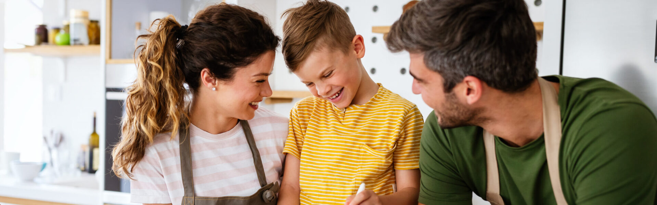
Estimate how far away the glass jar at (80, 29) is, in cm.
288.3
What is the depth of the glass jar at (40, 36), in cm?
310.4
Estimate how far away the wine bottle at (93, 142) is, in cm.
303.9
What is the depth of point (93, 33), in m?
2.928
